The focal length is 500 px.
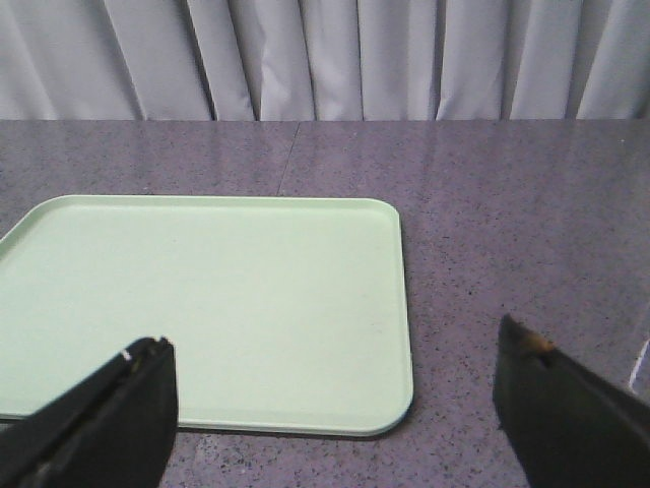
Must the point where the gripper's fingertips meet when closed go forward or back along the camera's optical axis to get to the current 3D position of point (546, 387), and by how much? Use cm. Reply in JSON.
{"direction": "back", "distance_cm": 2.5}

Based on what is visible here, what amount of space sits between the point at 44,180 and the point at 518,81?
624mm

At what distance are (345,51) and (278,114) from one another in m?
0.132

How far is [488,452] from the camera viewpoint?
301 millimetres

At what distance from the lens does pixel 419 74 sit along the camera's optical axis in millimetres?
700

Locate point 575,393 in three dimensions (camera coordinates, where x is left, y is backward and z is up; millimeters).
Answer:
(-42, -83, -27)

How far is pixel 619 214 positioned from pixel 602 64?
257mm

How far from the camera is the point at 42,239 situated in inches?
19.54

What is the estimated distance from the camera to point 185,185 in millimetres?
582

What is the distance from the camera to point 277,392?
1.112 feet

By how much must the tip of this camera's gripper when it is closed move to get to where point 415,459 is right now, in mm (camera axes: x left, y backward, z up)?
(-53, -183, -103)

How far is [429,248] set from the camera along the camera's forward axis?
466 mm

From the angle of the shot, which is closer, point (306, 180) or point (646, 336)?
point (646, 336)

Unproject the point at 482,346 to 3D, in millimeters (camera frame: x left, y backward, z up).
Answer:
(-118, -369, -83)

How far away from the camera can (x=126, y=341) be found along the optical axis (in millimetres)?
380

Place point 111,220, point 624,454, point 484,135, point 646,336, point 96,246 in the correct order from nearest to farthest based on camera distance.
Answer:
point 624,454, point 646,336, point 96,246, point 111,220, point 484,135

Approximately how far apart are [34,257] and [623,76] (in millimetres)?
725

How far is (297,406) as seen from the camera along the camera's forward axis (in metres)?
0.330

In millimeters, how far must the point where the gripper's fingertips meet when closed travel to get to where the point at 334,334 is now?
266

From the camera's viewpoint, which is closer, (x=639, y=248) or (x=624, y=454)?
(x=624, y=454)

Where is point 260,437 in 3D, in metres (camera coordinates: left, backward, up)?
(0.038, -0.315, -0.128)

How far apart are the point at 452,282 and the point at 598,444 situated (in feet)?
1.179

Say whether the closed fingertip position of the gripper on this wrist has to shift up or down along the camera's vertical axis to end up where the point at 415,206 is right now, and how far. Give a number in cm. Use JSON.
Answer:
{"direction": "up", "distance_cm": 5.9}

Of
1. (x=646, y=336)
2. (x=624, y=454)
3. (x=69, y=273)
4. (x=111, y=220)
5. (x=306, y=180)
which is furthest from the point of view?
(x=306, y=180)

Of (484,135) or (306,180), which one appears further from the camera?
(484,135)

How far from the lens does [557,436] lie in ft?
0.291

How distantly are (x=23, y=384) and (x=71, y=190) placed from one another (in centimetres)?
28.9
